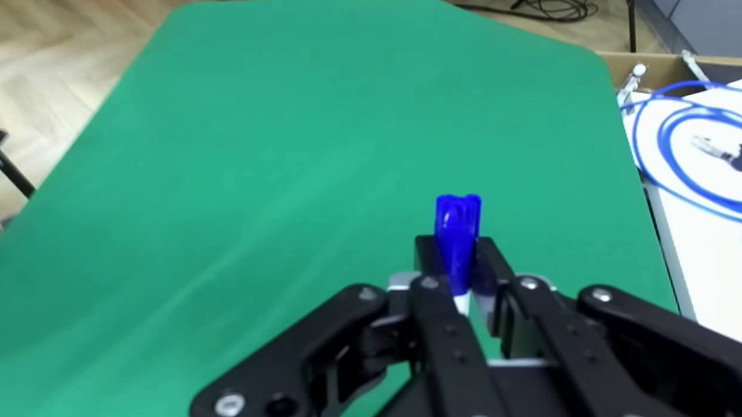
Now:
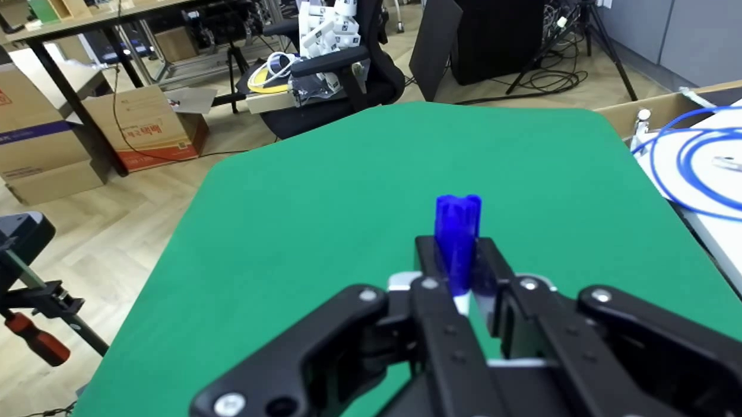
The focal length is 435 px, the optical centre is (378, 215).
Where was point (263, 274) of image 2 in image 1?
[217, 150]
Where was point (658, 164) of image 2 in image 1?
[640, 128]
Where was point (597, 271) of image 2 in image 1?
[552, 223]
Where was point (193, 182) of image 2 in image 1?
[152, 20]
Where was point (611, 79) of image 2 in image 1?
[618, 21]
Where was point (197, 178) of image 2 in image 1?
[157, 16]
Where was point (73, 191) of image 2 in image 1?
out of view
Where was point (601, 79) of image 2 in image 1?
[609, 18]
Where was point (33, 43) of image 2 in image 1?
out of view
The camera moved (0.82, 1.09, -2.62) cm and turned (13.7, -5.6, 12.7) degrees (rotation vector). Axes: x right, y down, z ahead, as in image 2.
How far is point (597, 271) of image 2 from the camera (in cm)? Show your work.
In image 1: (552, 223)
Lens distortion: small
Corrected for the turn = (552, 223) rotated by (-13.7, 5.6, -12.7) degrees = (617, 285)
Parallax in x = 617 − 597 = 20 px
Pixels from centre = 617 − 378 = 239 px
Depth = (focal length × move right − pixels from centre × move ahead) / parallax = (435 × 0.82 − 239 × (-2.62)) / 20 = (356.7 − (-626.18)) / 20 = 982.88 / 20 = 49.1 cm
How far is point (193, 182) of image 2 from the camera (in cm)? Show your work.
In image 1: (152, 20)
Lens distortion: small
Corrected for the turn = (152, 20) rotated by (-13.7, 5.6, -12.7) degrees = (193, 183)
Parallax in y = 183 − 182 = 1 px, too small to triangulate
Depth ≈ 231.4 cm
